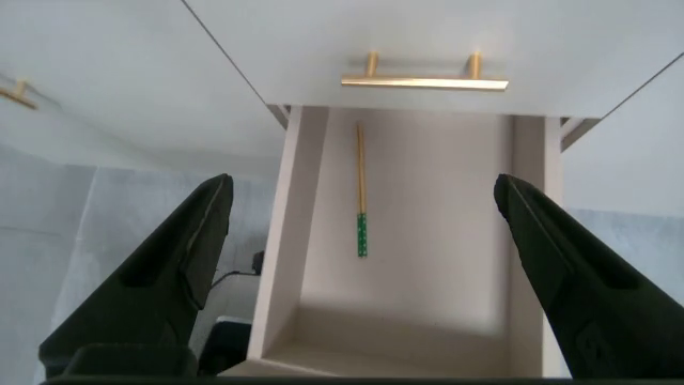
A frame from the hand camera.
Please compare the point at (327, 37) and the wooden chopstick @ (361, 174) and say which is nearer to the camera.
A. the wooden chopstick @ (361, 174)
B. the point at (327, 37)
B. the point at (327, 37)
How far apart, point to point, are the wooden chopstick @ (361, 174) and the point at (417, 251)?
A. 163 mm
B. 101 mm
A. 163 mm
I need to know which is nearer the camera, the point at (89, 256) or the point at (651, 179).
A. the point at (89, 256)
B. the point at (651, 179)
B. the point at (651, 179)
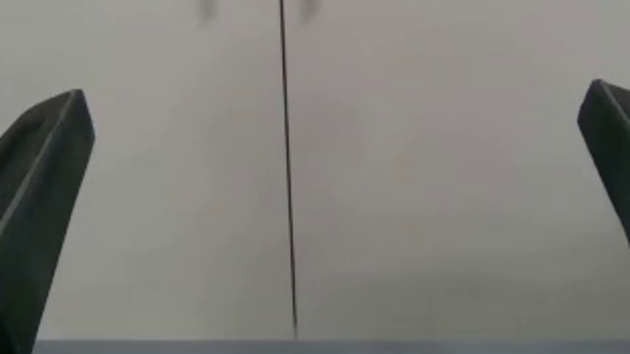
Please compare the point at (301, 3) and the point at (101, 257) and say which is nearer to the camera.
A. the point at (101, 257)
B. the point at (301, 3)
B. the point at (301, 3)
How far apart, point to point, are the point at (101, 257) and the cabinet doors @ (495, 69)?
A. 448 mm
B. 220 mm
A. 448 mm
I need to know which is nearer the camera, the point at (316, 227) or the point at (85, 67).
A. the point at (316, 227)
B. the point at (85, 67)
B. the point at (85, 67)
